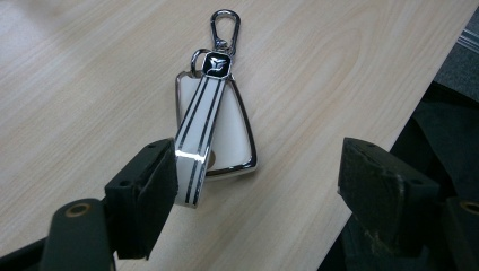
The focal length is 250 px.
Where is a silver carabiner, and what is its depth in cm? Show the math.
Position in the image: (221, 43)
Opposite edges: (212, 30), (237, 34)
Apparent size = √((237 - 212)² + (34 - 30)²) = 25 px
True size ≈ 1.8 cm
Distance = focal length · true size / apparent size = 250 · 1.8 / 25 = 18.0 cm
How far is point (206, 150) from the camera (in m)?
0.114
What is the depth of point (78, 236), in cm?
5.5
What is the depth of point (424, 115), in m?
0.255
